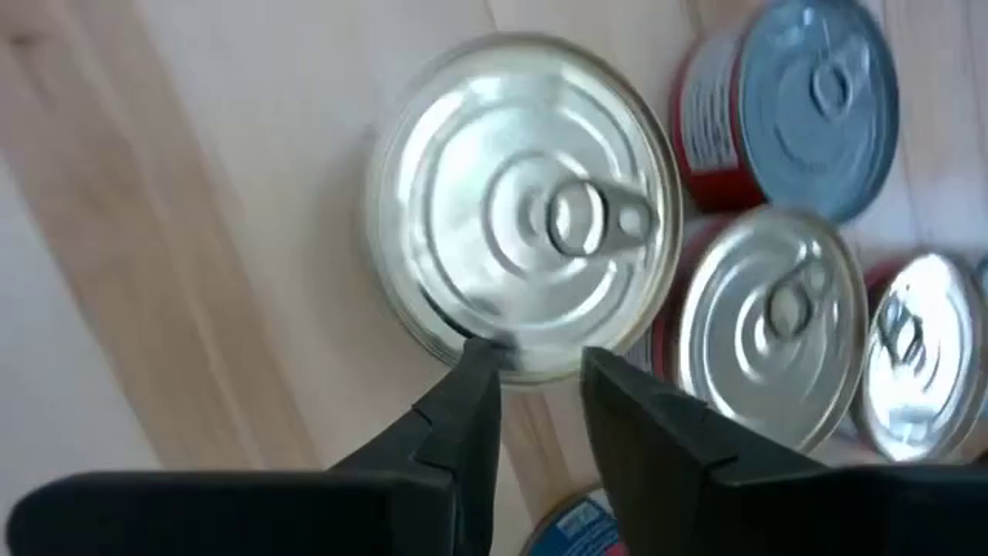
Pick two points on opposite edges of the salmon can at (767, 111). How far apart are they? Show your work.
Real span ~ 8.4 cm
Opposite edges: (672, 111), (897, 111)
Apparent span = 897 - 672 = 225 px
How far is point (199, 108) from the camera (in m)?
0.128
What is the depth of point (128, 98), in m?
0.122
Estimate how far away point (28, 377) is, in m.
0.118
